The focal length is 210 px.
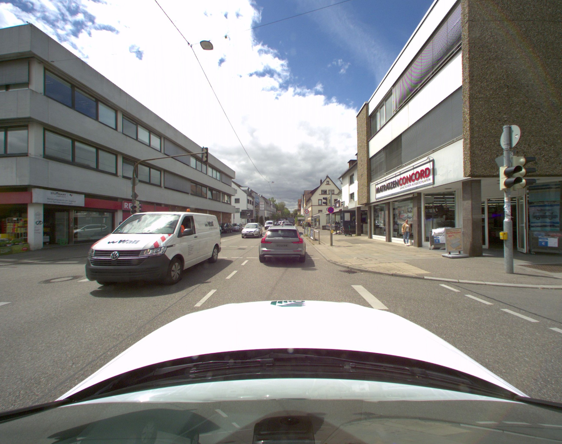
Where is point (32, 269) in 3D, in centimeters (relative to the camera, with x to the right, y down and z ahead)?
(-918, 175, 765)

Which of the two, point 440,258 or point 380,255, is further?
point 380,255

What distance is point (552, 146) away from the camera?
7.18 m

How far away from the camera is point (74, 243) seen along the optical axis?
47.3 ft

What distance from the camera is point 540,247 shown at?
8.13 metres

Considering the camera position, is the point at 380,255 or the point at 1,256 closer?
the point at 380,255

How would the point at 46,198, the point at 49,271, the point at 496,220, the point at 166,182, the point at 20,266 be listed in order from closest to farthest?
the point at 49,271 < the point at 20,266 < the point at 46,198 < the point at 496,220 < the point at 166,182

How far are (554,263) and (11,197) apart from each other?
2427 cm

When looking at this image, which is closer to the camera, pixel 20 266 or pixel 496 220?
pixel 20 266

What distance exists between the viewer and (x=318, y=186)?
60090 millimetres

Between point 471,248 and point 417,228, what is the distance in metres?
3.33

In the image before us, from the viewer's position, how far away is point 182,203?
25216 mm

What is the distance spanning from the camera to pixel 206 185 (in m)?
32.0

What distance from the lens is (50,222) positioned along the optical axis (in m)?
14.4

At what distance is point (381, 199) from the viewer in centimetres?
1503

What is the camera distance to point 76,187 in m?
13.6

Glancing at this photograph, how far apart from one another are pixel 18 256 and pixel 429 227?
21.2 metres

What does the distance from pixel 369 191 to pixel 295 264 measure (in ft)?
37.5

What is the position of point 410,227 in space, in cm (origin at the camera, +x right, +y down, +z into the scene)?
(723, 38, 1206)

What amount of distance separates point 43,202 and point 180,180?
1418 cm

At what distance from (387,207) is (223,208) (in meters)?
29.6

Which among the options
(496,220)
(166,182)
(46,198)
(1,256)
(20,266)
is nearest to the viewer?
(20,266)

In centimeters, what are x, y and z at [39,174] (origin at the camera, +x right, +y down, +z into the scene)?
(-1368, -254, 1173)
